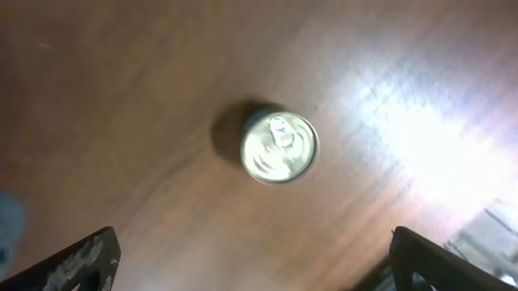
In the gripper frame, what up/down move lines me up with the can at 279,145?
down: 0.035 metres
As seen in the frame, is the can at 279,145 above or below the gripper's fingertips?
above
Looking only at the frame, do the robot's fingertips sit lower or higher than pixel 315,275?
higher
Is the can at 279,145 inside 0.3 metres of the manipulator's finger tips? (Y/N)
Y
